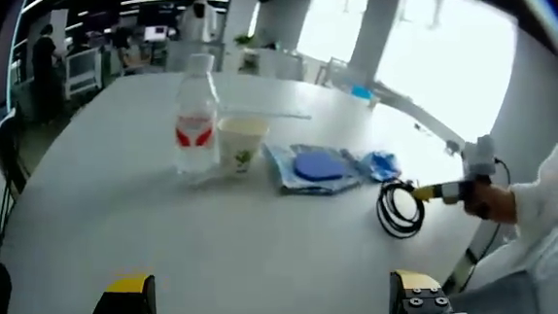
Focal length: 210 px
For the paper cup, the width is 53 mm.
The camera depth at the bottle located at (198,99) is 212 mm.
